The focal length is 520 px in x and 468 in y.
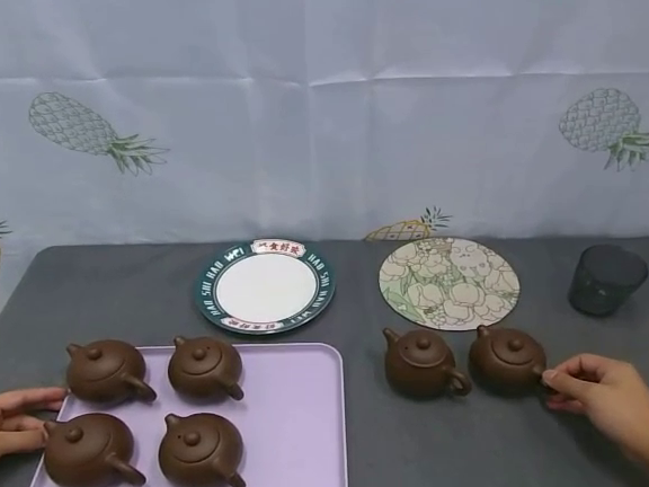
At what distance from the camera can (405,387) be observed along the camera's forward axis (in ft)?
1.800

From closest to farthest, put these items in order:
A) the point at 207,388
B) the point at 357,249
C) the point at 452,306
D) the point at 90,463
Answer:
the point at 90,463 → the point at 207,388 → the point at 452,306 → the point at 357,249

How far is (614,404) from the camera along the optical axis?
45.3cm

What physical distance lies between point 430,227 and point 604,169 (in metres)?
0.236

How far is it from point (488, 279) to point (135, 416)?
472 mm

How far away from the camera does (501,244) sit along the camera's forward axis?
0.742 m

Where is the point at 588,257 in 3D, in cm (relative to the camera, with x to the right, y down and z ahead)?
(30.9, 1.9, 60.7)

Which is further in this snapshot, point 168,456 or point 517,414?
point 517,414

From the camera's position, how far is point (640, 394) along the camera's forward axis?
0.462 metres

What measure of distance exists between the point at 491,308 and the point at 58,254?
0.614 metres

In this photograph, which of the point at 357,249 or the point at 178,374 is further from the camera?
the point at 357,249

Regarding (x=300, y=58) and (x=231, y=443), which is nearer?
(x=231, y=443)

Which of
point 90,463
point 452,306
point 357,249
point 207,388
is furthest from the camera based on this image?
point 357,249

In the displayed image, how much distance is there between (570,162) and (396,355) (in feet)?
1.196

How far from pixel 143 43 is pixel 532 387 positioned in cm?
57.0

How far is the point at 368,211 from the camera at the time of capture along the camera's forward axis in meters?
0.728

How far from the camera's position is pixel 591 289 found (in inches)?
24.05

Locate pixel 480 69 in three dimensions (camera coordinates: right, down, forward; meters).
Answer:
(0.169, -0.209, 0.574)

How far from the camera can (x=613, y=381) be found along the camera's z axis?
1.541 feet

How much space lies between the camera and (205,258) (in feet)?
2.364

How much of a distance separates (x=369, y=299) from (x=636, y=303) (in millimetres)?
337

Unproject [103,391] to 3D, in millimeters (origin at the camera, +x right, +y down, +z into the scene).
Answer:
(-233, 174, 537)

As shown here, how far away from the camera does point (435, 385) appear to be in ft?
1.780
